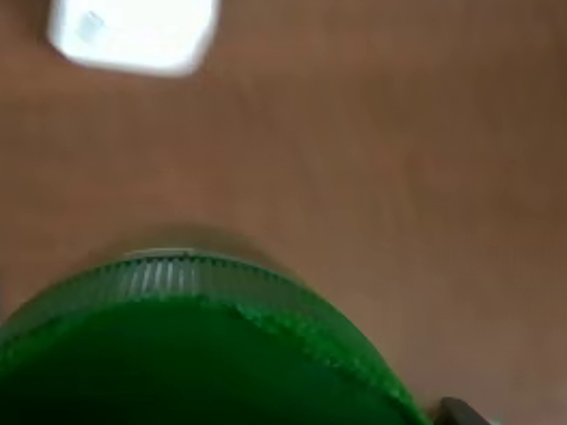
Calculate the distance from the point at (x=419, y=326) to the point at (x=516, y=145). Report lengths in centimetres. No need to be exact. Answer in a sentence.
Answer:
The 3D distance between the point at (x=419, y=326) and the point at (x=516, y=145) comes to 17cm.
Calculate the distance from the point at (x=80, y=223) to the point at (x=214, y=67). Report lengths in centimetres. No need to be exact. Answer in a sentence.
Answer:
The 3D distance between the point at (x=80, y=223) and the point at (x=214, y=67) comes to 15cm.
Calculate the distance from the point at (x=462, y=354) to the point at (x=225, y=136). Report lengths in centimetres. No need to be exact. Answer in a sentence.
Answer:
The 3D distance between the point at (x=462, y=354) and the point at (x=225, y=136) comes to 22cm.
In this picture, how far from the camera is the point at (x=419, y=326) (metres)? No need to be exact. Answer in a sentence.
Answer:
From the viewpoint of this photo, the point at (x=419, y=326) is 0.49m away.
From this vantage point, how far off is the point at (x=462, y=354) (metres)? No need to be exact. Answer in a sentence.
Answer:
The camera sees the point at (x=462, y=354) at a depth of 0.50m.
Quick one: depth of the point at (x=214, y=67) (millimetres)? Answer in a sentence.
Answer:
From the viewpoint of this photo, the point at (x=214, y=67) is 485mm away.
